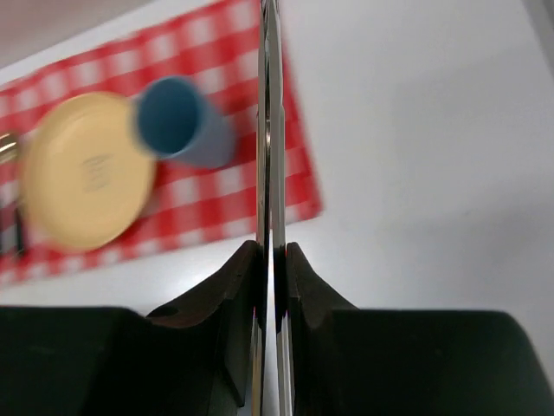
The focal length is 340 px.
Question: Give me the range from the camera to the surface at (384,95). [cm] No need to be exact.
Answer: 36 centimetres

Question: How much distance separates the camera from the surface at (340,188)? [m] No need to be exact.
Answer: 0.36 metres

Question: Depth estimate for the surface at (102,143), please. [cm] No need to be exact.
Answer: 44 centimetres

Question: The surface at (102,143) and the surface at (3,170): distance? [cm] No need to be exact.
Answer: 18 centimetres

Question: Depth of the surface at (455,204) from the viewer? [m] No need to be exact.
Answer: 0.34 metres

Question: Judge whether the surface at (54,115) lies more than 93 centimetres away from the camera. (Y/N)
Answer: N

